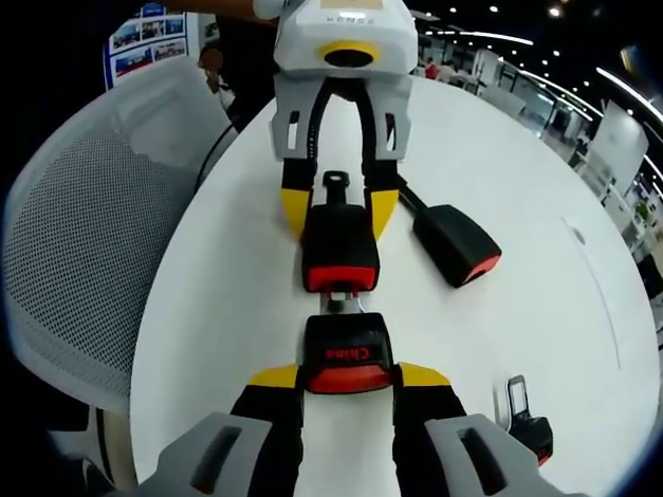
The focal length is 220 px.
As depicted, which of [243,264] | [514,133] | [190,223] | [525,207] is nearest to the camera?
[243,264]

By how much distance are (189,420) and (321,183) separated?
10.14 inches

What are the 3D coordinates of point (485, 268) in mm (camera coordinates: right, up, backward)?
(131, -16, -158)

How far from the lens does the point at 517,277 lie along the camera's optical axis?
0.170 m

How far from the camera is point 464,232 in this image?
0.164 m

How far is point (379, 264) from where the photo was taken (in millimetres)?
147

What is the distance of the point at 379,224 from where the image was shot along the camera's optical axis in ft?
0.579

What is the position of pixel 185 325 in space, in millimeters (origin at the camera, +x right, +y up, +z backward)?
(-115, -58, -141)

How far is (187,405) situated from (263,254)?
0.455 ft

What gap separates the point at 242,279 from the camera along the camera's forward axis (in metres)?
0.168

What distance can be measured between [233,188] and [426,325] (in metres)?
0.246

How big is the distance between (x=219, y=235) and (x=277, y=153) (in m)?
0.101

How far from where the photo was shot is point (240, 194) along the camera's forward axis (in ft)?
0.774

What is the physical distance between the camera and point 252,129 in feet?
1.186

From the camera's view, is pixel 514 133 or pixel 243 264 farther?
pixel 514 133

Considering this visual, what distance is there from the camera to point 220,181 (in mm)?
255

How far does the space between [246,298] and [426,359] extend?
13.8 cm

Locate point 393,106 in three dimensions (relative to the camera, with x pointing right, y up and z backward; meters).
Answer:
(0.044, 0.104, -0.134)

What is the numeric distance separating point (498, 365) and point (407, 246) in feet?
0.432

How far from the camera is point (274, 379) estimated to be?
83 mm

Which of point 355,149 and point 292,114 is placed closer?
point 292,114

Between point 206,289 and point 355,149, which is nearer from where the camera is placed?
point 206,289

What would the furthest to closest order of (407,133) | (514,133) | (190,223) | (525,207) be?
1. (514,133)
2. (525,207)
3. (190,223)
4. (407,133)
